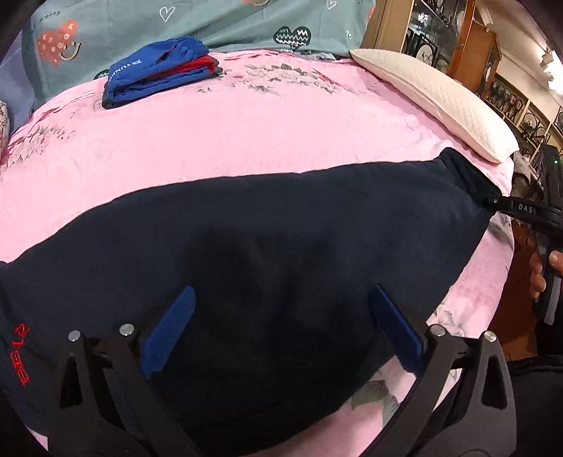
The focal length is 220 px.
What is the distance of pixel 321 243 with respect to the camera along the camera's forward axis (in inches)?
5.51

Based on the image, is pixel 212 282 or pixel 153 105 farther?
pixel 153 105

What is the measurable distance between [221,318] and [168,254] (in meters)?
0.053

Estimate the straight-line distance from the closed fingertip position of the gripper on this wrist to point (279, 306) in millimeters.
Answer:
17

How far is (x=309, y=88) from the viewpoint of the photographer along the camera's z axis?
378mm

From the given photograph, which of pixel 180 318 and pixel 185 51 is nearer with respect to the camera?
pixel 180 318

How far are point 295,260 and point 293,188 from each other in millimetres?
58

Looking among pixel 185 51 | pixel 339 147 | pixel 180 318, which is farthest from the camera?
pixel 185 51

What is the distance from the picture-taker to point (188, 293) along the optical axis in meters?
0.106

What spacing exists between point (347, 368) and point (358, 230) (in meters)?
0.092

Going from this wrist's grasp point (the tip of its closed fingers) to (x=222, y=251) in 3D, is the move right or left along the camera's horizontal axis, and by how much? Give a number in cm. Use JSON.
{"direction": "left", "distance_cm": 3.6}

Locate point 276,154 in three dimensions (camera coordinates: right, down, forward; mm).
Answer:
(-4, -72, 218)

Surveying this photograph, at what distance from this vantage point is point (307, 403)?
0.287ft

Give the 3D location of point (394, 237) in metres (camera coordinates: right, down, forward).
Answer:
(0.083, 0.010, 0.142)

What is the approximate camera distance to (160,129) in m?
0.229

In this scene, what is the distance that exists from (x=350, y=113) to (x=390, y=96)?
1.265ft

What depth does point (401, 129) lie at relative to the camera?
35.8 centimetres

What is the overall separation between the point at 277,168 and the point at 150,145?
0.504ft

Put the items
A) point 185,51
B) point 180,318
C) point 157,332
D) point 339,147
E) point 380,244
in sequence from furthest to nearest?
point 185,51 → point 339,147 → point 380,244 → point 180,318 → point 157,332

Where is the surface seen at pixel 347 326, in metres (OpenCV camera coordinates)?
(0.039, 0.060, 0.112)

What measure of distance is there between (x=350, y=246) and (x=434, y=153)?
13.29 inches

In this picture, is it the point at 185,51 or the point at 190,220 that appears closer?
the point at 190,220

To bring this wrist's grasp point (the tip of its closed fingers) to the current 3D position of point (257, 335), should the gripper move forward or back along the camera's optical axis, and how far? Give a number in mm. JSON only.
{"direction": "back", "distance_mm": 23}

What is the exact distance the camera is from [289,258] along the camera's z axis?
5.29 inches

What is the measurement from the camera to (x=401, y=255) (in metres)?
0.137

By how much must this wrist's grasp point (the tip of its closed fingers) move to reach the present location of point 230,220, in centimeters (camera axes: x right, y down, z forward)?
(-3.4, -3.7, 1.2)

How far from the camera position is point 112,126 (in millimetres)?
229
